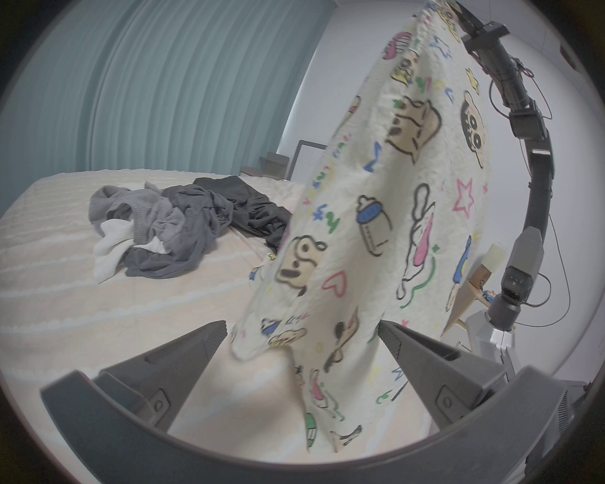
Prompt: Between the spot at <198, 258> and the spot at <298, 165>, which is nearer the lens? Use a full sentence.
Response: Of the spot at <298, 165> and the spot at <198, 258>, the camera is closer to the spot at <198, 258>.

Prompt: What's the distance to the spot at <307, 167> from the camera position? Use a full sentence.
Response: The camera is separated from the spot at <307, 167> by 1.44 m.

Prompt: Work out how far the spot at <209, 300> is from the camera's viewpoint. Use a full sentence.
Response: From the lens, the spot at <209, 300> is about 0.22 m away.

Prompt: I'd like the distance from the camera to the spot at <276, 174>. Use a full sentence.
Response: The depth at the spot at <276, 174> is 1.62 m.

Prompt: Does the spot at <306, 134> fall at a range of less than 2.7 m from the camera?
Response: Yes

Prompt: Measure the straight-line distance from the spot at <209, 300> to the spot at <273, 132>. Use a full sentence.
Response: The straight-line distance between the spot at <209, 300> and the spot at <273, 132> is 1.83 m.

